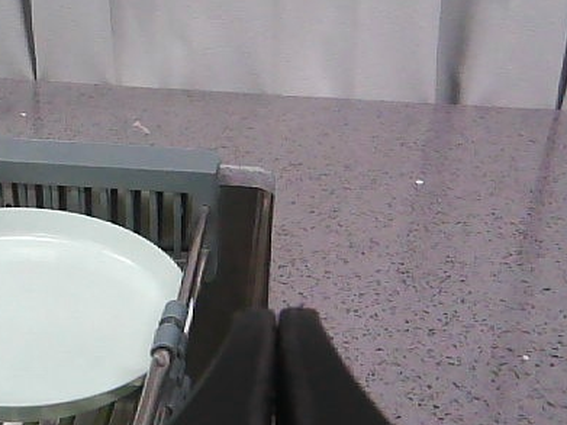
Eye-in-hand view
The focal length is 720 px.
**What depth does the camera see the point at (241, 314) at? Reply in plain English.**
From the viewpoint of this photo, the point at (241, 314) is 0.111 metres away.

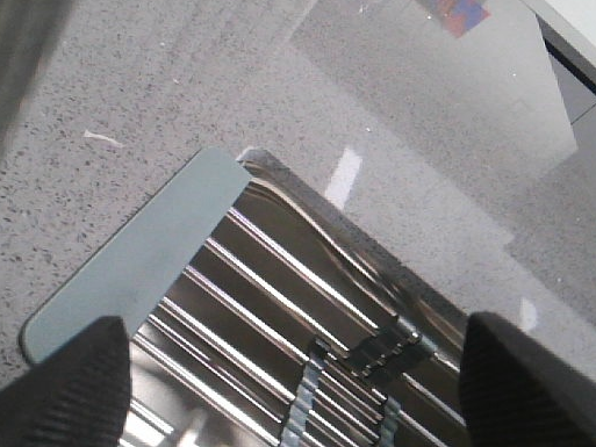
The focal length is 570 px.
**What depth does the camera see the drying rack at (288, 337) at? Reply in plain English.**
From the viewpoint of this photo, the drying rack at (288, 337) is 0.407 metres away.

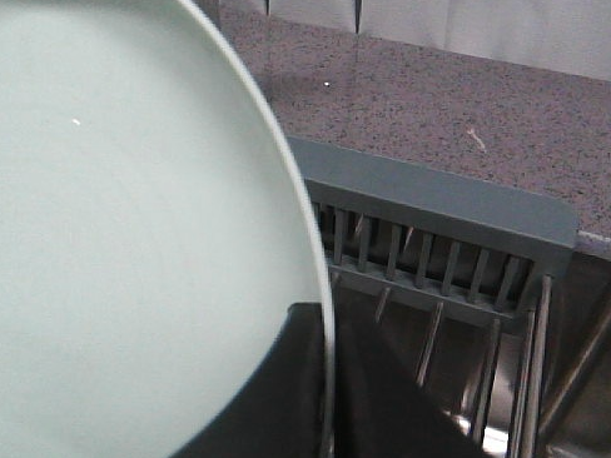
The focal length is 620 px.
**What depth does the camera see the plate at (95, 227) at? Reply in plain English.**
From the viewpoint of this photo, the plate at (95, 227) is 0.152 metres away.

